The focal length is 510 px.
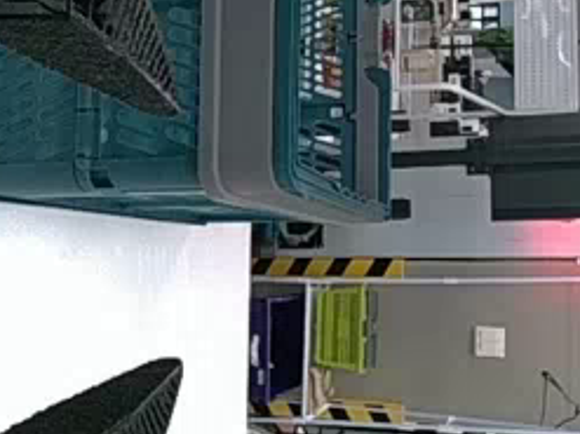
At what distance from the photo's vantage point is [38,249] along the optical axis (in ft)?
1.507

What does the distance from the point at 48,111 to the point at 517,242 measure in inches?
81.23

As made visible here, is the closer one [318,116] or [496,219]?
[318,116]

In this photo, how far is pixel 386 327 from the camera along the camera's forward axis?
2236 mm

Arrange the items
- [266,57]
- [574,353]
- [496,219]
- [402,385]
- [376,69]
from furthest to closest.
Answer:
[402,385] > [574,353] > [496,219] > [376,69] > [266,57]

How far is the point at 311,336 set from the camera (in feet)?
6.475

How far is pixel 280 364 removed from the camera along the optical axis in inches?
80.71

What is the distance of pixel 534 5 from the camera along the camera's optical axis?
1594 mm

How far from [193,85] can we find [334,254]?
2105mm

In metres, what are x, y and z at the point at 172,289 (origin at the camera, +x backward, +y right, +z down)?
(-0.628, -0.134, 0.086)

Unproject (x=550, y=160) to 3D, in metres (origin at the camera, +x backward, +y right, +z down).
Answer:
(-1.363, 0.745, -0.164)

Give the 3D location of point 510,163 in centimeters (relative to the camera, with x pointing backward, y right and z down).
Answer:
(-139.4, 63.6, -15.8)

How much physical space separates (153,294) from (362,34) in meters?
0.381

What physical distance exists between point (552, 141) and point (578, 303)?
3.021ft

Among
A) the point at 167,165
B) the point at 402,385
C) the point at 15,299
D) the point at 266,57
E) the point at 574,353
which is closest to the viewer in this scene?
the point at 266,57

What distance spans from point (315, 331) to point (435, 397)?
627 millimetres

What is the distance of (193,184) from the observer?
335 millimetres

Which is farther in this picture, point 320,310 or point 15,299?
point 320,310

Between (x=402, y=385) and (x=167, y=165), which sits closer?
(x=167, y=165)

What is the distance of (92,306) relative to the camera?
511mm

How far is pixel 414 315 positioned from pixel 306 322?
539mm

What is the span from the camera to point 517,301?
2024 mm

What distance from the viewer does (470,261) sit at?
7.053ft
